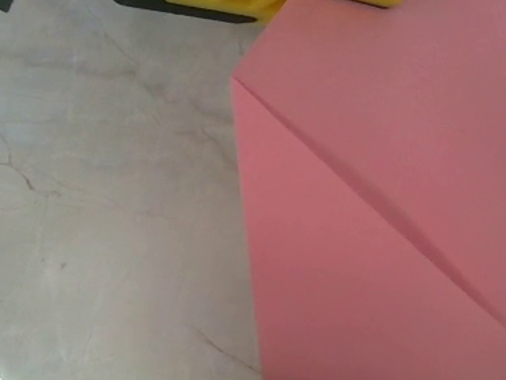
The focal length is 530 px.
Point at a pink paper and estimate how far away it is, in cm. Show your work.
Pixel: (370, 337)
Edge pixels: (257, 326), (474, 302)
Apparent span = √((474 - 257)² + (326 - 302)²) = 218 px
True span ≈ 6.0 cm
Depth = focal length × true span / apparent span = 530 × 6.0 / 218 = 14.6 cm
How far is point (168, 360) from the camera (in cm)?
14.8
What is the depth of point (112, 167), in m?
0.161
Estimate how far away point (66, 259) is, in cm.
15.6
